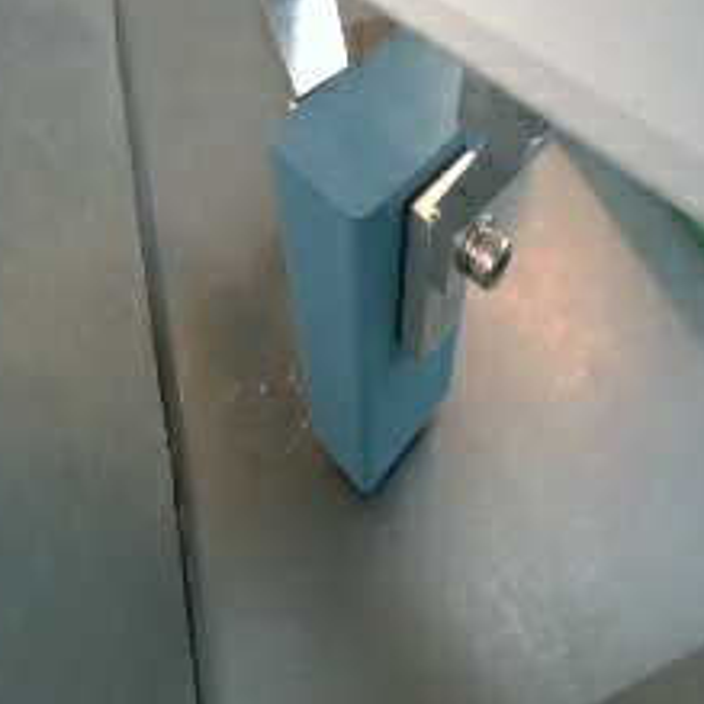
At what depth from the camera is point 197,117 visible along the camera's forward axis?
0.315 m

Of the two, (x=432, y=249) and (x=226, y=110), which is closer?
(x=432, y=249)

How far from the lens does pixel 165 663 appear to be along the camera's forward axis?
15.3cm

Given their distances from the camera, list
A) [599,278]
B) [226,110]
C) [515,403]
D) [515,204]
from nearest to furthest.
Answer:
1. [515,403]
2. [599,278]
3. [515,204]
4. [226,110]

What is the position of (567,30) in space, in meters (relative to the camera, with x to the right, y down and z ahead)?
(0.028, -0.032, 0.067)

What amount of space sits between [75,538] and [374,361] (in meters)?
0.102

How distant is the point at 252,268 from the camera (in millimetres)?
254

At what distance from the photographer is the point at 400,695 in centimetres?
16.2

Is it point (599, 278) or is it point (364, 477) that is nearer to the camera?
point (364, 477)

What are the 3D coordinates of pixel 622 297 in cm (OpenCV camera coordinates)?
(12.7, -1.9, 23.5)

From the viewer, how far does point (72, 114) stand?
0.875 feet

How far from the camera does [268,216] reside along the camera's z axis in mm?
271

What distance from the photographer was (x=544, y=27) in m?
0.069

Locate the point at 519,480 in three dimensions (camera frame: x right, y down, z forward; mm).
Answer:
(65, 38, 195)

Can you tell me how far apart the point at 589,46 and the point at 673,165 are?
0.051 ft

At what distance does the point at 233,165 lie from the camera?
0.956 feet

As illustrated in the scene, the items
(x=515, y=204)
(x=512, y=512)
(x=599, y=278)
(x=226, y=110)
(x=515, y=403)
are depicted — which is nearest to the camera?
(x=512, y=512)

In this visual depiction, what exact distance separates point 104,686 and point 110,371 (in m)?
0.091

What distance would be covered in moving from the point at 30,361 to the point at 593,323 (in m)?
0.230

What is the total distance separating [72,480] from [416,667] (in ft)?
0.405

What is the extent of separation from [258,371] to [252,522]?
54mm

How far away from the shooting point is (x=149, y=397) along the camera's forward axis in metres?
0.203

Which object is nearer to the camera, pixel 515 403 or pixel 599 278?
pixel 515 403
